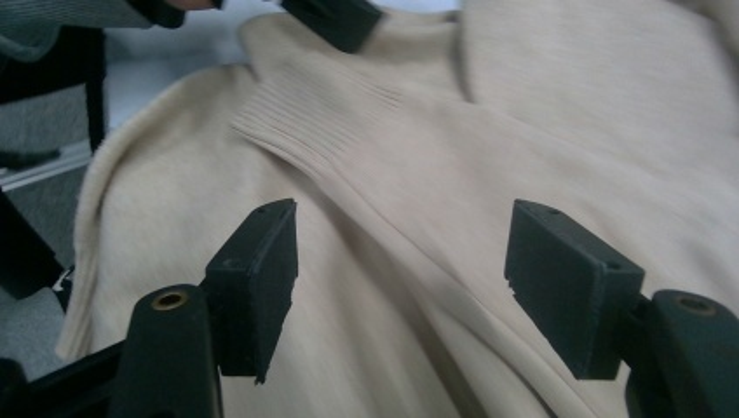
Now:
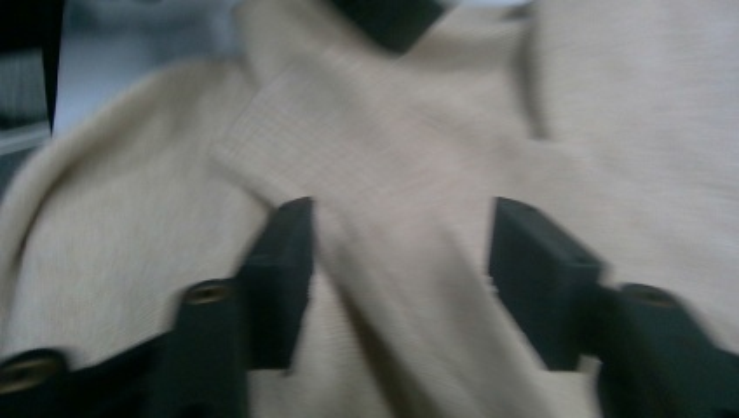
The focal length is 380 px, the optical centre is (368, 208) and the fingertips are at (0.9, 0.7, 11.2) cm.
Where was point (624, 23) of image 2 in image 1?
[527, 17]
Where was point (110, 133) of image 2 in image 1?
[157, 122]
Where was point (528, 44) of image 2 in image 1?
[458, 38]
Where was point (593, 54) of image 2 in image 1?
[506, 42]
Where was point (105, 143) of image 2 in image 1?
[153, 129]
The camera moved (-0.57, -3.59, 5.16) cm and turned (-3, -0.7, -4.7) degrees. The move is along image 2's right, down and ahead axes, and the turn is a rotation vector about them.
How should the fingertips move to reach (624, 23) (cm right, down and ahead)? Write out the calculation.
Match in image 1: (527, 17)
Lens distortion: small
Without the rotation = (527, 17) rotated by (3, 0.7, 4.7) degrees = (553, 5)
Parallax in x = 553 - 624 = -71 px
Pixels from centre = 553 - 368 = 185 px
Depth = (focal length × move right - pixels from centre × move ahead) / parallax = (380 × (-0.57) - 185 × 5.16) / (-71) = (-216.6 - 954.6) / (-71) = -1171.2 / (-71) = 16.5 cm
Right of the camera = (x - centre x) × depth / focal length = (624 - 368) × 16.5 / 380 = 11.1 cm
Down from the camera = (y - centre y) × depth / focal length = (23 - 208) × 16.5 / 380 = -8.0 cm
From the fingertips = (right, down, depth) - fingertips = (11.1, -8.0, 16.5) - (0.9, 0.7, 11.2) = (10.2, -8.7, 5.3) cm
Between the fingers? no
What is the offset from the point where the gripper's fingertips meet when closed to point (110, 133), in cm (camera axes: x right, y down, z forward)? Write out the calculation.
Match in image 1: (157, 122)
Lens distortion: small
Without the rotation = (157, 122) rotated by (3, 0.7, 4.7) degrees = (169, 84)
Parallax in x = 169 - 110 = 59 px
Pixels from centre = 169 - 368 = -199 px
Depth = (focal length × move right - pixels from centre × move ahead) / parallax = (380 × (-0.57) - (-199) × 5.16) / 59 = (-216.6 - (-1026.84)) / 59 = 810.24 / 59 = 13.7 cm
Right of the camera ≈ -9.4 cm
Down from the camera ≈ -2.8 cm
From the fingertips = (right, down, depth) - fingertips = (-9.4, -2.8, 13.7) - (0.9, 0.7, 11.2) = (-10.3, -3.5, 2.5) cm
Between the fingers? no
